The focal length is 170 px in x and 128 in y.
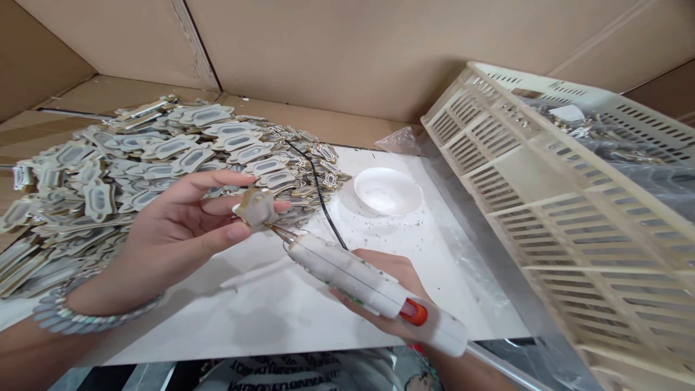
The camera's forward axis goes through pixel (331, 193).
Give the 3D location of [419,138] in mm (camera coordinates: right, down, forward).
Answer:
(219, -182, 424)

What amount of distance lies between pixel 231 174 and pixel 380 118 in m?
0.472

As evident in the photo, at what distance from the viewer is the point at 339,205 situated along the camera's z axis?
0.949 feet

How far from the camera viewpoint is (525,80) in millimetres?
328

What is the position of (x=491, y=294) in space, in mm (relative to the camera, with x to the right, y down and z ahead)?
(231, 193, 247)

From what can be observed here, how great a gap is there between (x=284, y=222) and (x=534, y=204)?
0.325 metres

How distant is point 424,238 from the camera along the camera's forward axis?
0.281 m

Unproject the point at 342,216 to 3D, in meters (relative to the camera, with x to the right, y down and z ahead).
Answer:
(0.018, 0.050, 0.279)

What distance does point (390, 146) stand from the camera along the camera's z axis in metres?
0.402

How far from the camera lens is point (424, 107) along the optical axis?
1.460 ft

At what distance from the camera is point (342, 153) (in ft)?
1.231

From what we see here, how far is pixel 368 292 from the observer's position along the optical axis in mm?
89

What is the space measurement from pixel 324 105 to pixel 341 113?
0.051m

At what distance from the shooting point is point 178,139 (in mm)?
193

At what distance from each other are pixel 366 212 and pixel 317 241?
7.60 inches

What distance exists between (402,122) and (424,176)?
246 millimetres

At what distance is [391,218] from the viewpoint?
0.292 metres

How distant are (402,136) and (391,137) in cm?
2.7
